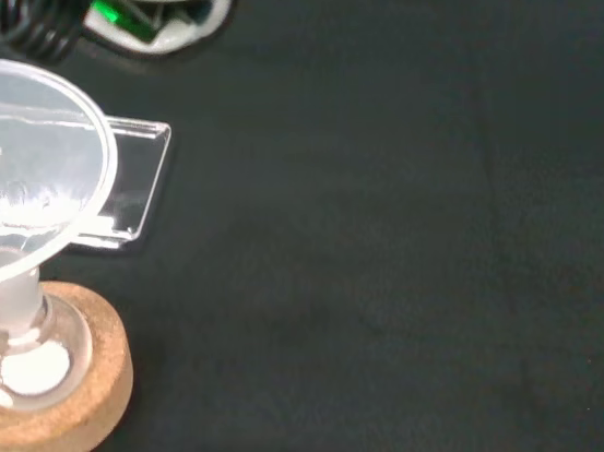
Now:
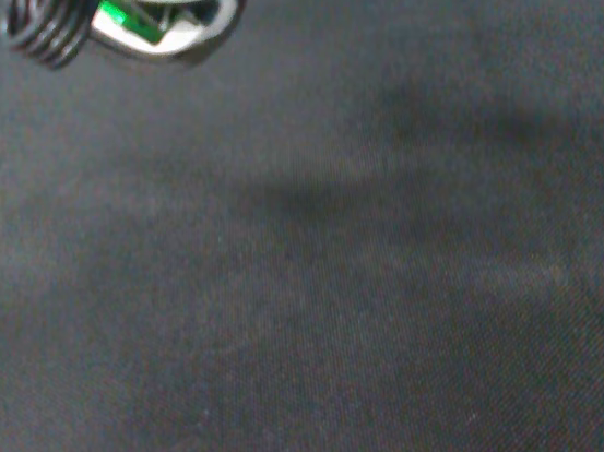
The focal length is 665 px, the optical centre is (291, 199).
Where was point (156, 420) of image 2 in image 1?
[358, 380]
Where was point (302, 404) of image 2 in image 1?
[422, 390]
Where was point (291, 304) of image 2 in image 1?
[418, 348]
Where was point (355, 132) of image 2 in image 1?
[450, 277]
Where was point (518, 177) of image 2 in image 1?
[519, 324]
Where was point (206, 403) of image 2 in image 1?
[381, 379]
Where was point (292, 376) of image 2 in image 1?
[418, 378]
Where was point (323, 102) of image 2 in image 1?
[436, 256]
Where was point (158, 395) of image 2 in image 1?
[359, 370]
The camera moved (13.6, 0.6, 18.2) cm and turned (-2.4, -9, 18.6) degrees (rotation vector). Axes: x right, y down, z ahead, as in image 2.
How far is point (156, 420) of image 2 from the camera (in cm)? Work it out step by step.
In image 1: (358, 380)
Lens distortion: small
Corrected for the turn = (358, 380) rotated by (2.4, 9, -18.6) degrees = (515, 308)
Parallax in x = 515 − 156 = 359 px
Pixels from centre = 515 − 291 = 224 px
Depth = (focal length × move right − pixels from centre × move ahead) ÷ parallax = (665 × 13.6 − 224 × 18.2) ÷ 359 = (9044 − 4076.8) ÷ 359 = 4967.2 ÷ 359 = 13.8 cm
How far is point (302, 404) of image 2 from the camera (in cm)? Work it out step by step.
In image 1: (422, 390)
Lens distortion: small
Corrected for the turn = (422, 390) rotated by (2.4, 9, -18.6) degrees = (584, 299)
Parallax in x = 584 − 302 = 282 px
Pixels from centre = 584 − 291 = 293 px
Depth = (focal length × move right − pixels from centre × move ahead) ÷ parallax = (665 × 13.6 − 293 × 18.2) ÷ 282 = (9044 − 5332.6) ÷ 282 = 3711.4 ÷ 282 = 13.2 cm
